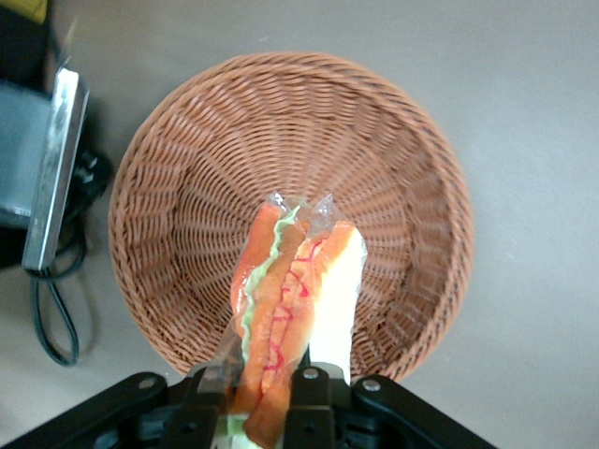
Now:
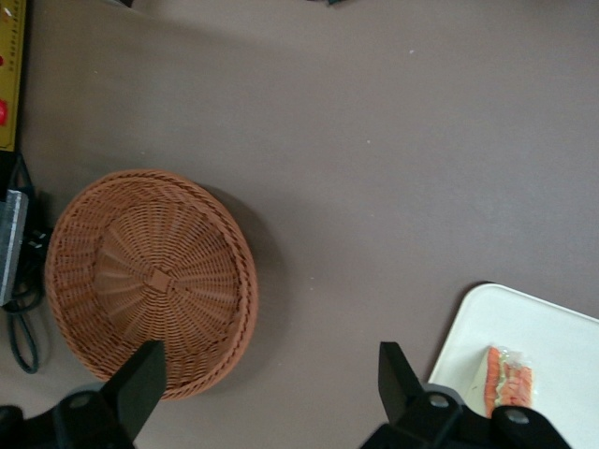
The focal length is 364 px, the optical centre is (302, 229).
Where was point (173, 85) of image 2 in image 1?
out of view
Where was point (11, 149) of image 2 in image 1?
[41, 19]
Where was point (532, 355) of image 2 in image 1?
out of view
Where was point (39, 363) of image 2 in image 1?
[80, 351]
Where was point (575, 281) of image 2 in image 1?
out of view
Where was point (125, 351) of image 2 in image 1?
[222, 339]
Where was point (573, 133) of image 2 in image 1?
out of view
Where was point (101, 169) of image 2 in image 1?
[191, 63]
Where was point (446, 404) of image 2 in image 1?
on the gripper
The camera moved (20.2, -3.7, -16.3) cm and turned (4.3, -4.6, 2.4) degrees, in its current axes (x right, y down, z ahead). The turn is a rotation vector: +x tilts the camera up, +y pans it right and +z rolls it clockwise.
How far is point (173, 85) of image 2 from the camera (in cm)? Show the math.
In image 1: out of view, so can't triangulate
Estimated depth: about 47.5 cm
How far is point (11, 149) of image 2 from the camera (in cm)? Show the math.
In image 1: (41, 19)
Lens distortion: small
Without the rotation = (41, 19) rotated by (-4.3, 4.6, -2.4) degrees = (84, 73)
Shift in y = 73 - 149 = -76 px
Pixels from centre = 73 - 229 = -156 px
Depth = (focal length * move down - pixels from centre * move ahead) / shift = (364 * (-3.7) - (-156) * (-16.3)) / (-76) = (-1346.8 - 2542.8) / (-76) = -3889.6 / (-76) = 51.2 cm
